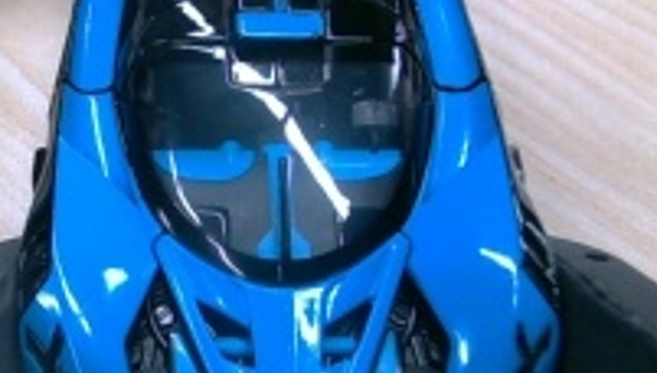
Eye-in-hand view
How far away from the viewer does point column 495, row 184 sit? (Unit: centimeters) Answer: It's roughly 8.5 centimeters from the lens.
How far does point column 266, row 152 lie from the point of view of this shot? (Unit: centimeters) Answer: Maybe 8.3 centimeters.
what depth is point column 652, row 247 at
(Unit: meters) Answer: Looks like 0.126 meters.
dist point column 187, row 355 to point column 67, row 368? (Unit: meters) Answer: approx 0.012 meters
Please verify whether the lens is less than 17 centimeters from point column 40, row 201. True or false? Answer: True
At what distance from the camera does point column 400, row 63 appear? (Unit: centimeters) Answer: Point column 400, row 63 sits about 8.9 centimeters away.
